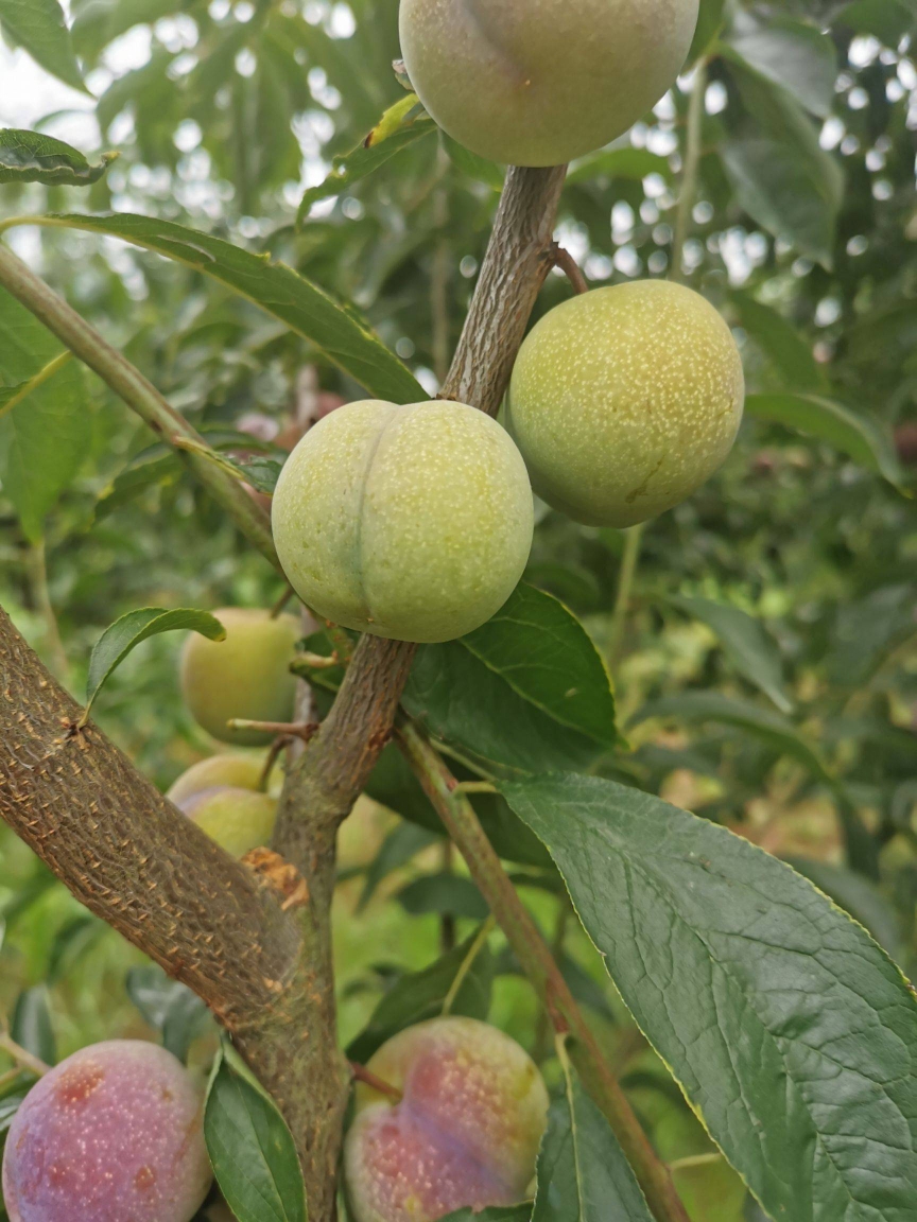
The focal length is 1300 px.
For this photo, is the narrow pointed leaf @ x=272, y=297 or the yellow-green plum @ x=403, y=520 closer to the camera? That's the yellow-green plum.
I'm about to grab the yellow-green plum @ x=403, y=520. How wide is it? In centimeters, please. Roughly 4.3cm.
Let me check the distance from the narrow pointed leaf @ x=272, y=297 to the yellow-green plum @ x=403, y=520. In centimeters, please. Close to 6.7cm.
